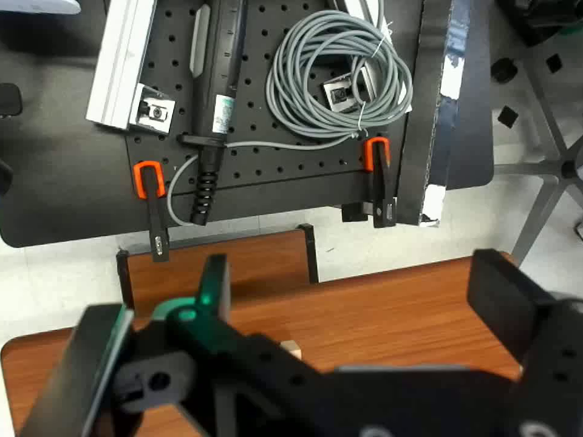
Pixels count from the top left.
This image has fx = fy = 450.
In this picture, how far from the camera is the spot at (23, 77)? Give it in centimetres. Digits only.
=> 44.0
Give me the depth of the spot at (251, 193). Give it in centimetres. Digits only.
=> 51.1
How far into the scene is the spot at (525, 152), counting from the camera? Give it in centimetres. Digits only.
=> 145.5
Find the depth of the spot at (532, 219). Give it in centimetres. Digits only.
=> 138.8
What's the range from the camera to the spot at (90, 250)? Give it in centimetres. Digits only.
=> 117.6
